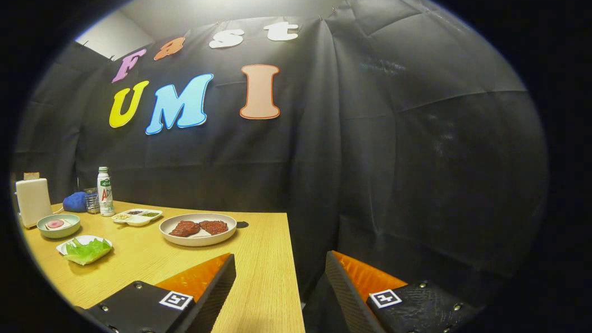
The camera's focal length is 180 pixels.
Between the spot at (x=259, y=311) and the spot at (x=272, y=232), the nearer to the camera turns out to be the spot at (x=259, y=311).
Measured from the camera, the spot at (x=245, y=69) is 66.3 cm away.
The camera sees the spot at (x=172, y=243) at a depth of 29.5 cm.
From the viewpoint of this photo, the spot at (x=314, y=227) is 64.2 cm away.
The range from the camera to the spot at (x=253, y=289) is 18.5 cm.
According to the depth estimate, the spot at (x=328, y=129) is 63.5 cm from the camera.
